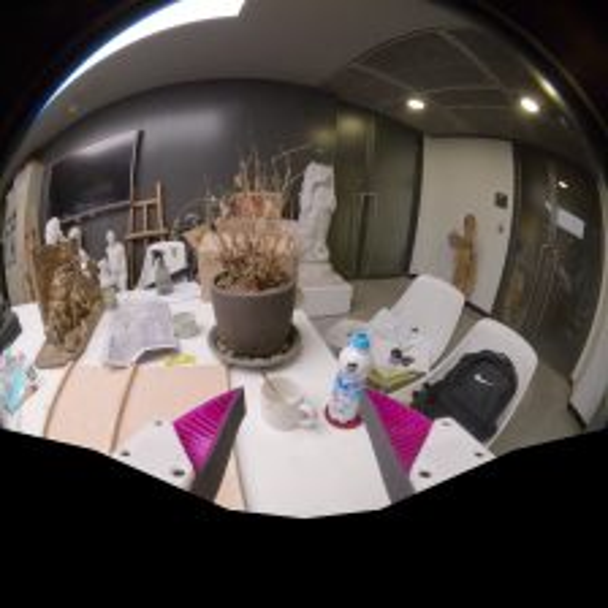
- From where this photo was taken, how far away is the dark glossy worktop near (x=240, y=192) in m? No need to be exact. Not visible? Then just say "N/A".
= N/A
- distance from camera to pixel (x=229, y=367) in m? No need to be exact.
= 0.6
